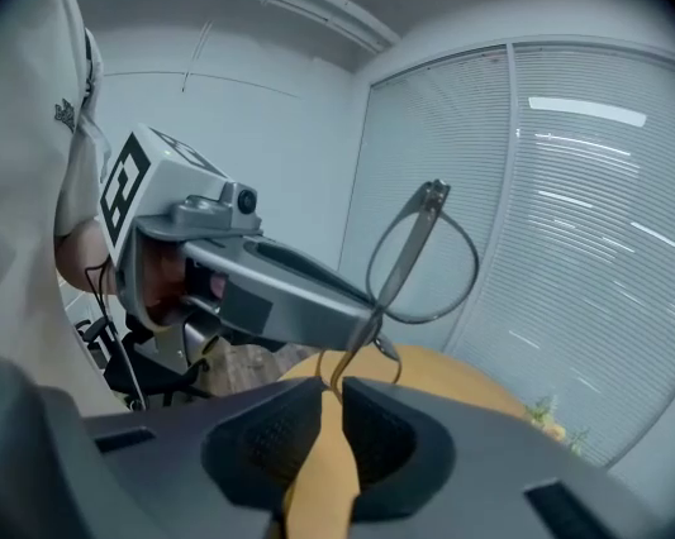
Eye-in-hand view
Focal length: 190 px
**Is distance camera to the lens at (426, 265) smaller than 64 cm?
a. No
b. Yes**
a. No

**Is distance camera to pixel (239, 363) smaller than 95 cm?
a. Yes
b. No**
b. No

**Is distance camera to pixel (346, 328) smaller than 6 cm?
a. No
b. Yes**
a. No

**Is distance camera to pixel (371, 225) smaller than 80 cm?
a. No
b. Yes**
a. No

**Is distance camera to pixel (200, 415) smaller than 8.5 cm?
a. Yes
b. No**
a. Yes

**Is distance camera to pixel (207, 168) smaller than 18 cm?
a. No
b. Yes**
b. Yes

